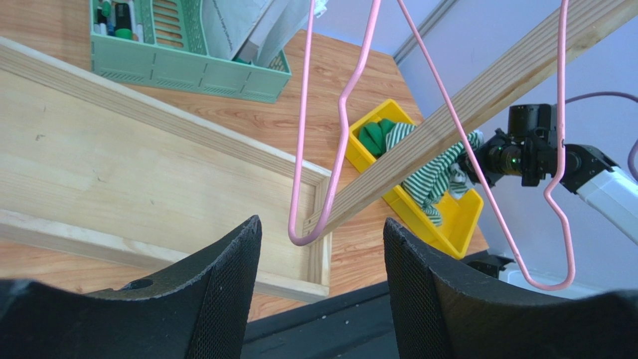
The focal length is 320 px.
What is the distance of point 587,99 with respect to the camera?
0.725 meters

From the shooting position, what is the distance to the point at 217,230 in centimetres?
49.5

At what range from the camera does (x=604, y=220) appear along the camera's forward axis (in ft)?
2.309

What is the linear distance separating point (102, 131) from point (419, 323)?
0.535 m

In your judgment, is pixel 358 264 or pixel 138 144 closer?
pixel 138 144

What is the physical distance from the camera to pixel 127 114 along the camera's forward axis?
50.2 cm

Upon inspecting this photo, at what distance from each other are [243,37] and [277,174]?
0.243 m

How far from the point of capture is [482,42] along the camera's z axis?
918mm

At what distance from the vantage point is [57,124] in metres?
0.447

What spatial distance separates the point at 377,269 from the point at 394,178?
0.961 ft

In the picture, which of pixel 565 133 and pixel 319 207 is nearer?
pixel 319 207

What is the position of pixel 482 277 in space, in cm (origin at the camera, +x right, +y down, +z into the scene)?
(4.2, 2.5, 8.5)

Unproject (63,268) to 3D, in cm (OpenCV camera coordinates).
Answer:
(-30.9, 10.2, 38.0)

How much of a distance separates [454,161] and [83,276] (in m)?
0.648

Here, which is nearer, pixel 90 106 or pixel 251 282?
pixel 251 282

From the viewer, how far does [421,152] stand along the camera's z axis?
36.3cm

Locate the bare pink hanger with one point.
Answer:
[302, 112]

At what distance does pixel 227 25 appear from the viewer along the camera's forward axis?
0.573m
